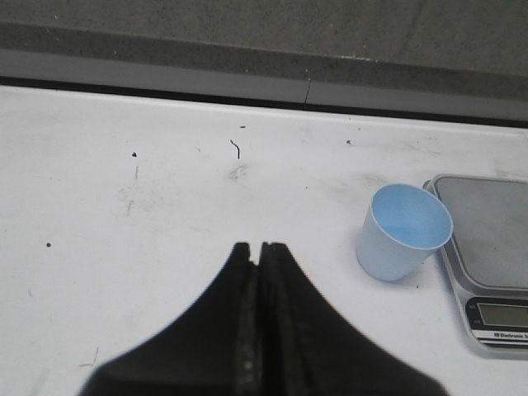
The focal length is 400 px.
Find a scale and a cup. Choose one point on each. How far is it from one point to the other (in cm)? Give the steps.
Scale: pixel (484, 256), depth ≈ 41.1 cm
Cup: pixel (407, 224), depth ≈ 43.2 cm
Gap in the image plane ≈ 7.5 cm
Depth gap = 43.2 − 41.1 = 2.1 cm
Distance = √(gap in the image plane² + depth gap²) = √(7.5² + 2.1²) = 7.8 cm
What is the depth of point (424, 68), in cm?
53.1
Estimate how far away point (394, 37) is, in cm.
56.8
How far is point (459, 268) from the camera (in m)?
0.404
